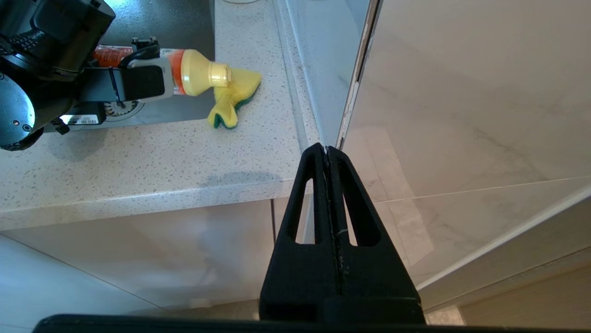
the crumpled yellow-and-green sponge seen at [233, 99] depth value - 0.367 metres.
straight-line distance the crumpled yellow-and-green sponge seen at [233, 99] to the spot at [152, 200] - 0.150 metres.
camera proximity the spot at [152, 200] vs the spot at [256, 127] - The spot at [152, 200].
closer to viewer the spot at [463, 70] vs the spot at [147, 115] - The spot at [463, 70].
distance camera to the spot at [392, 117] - 0.210 metres.
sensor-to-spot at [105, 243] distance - 0.396 metres.
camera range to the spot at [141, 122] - 0.360 metres.
